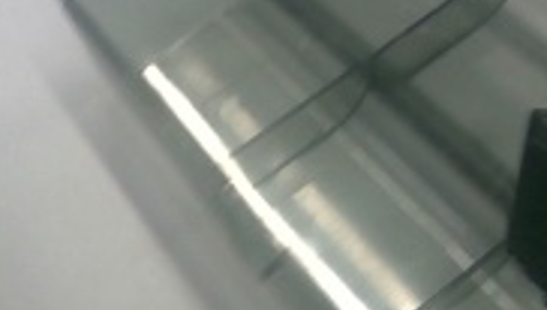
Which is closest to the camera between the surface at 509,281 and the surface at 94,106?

the surface at 509,281

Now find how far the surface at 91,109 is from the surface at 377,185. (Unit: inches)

3.7 inches

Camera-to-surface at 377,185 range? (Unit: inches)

7.6 inches

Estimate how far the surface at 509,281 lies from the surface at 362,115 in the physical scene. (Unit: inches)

2.4 inches

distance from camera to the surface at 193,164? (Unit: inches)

7.9 inches

